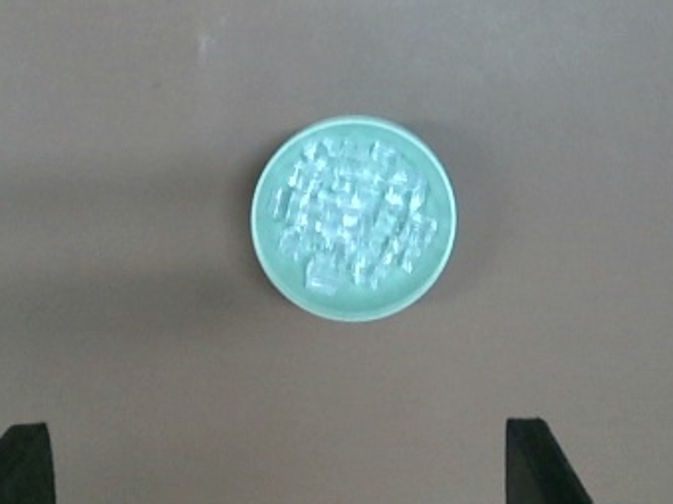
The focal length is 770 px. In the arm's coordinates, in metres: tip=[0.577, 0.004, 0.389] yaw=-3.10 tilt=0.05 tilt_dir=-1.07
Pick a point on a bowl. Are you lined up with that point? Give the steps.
Bowl: pixel (270, 249)
Where the gripper would land: (320, 201)
Offset right in the image: about -0.034 m
Offset up in the image: about -0.031 m
Image right, in the arm's axes = (cos(yaw), sin(yaw)) = (cos(-3.10), sin(-3.10)) = (-0.999, -0.042)
Image up, in the arm's axes = (-sin(yaw), cos(yaw)) = (0.042, -0.999)
Move = offset right * image right + offset up * image up = -0.034 * (-0.999, -0.042) + (-0.031) * (0.042, -0.999) = (0.033, 0.032) m
Target = tip + move = (0.577, 0.004) + (0.033, 0.032) = (0.610, 0.036) m
Length of the move = sqrt(0.033^2 + 0.032^2) = 0.046 m
Lined up (within 0.02 m)? 0.046 >= 0.02, so no
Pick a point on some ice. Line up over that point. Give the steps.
Ice: pixel (350, 209)
Where the gripper would land: (320, 201)
Offset right in the image: about 0.020 m
Offset up in the image: about -0.006 m
Image right, in the arm's axes = (cos(yaw), sin(yaw)) = (cos(-3.10), sin(-3.10)) = (-0.999, -0.042)
Image up, in the arm's axes = (-sin(yaw), cos(yaw)) = (0.042, -0.999)
Move = offset right * image right + offset up * image up = 0.020 * (-0.999, -0.042) + (-0.006) * (0.042, -0.999) = (-0.020, 0.005) m
Target = tip + move = (0.577, 0.004) + (-0.020, 0.005) = (0.557, 0.009) m
Length of the move = sqrt((-0.020)^2 + 0.005^2) = 0.021 m
Already lined up (within 0.02 m)? 0.021 >= 0.02, so no
